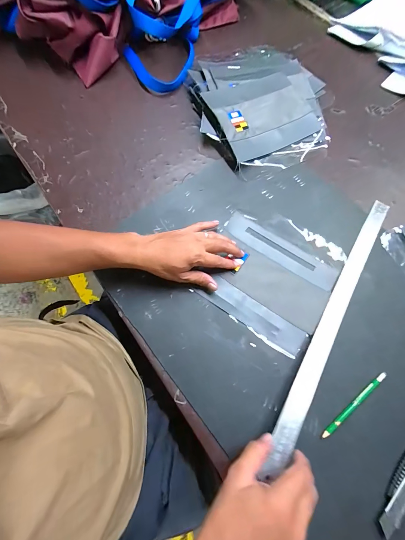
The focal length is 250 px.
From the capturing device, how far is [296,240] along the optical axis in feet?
1.511

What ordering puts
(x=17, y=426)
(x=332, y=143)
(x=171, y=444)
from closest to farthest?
(x=17, y=426) < (x=171, y=444) < (x=332, y=143)

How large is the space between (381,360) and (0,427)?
483 millimetres

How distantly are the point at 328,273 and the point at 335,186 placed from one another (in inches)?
8.02

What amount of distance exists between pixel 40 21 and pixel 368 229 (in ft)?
2.846

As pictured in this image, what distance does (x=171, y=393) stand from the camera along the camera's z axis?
37.3cm

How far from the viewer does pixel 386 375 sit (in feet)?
1.244

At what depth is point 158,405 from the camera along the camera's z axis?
0.425 meters

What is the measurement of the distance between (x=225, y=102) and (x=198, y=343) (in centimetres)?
49.9

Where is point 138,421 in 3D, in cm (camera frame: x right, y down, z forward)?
(-9.2, 21.8, 35.3)

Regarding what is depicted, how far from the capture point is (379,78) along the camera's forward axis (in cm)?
63.2

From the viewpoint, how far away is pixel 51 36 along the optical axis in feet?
1.958

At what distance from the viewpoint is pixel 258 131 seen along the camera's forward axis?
20.55 inches

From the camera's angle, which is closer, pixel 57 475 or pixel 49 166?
pixel 57 475

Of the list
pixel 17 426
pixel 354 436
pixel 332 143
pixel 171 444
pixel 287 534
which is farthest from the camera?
pixel 332 143

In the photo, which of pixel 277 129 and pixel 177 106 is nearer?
pixel 277 129

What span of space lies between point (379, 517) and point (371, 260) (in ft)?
1.220

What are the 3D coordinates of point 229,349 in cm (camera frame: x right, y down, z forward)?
(4.3, 12.7, 39.3)

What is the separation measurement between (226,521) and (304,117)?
0.686m

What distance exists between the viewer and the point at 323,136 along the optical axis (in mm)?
545

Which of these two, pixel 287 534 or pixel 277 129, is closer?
pixel 287 534

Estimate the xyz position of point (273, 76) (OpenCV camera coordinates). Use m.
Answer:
(0.167, -0.453, 0.575)

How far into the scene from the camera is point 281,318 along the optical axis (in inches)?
16.14
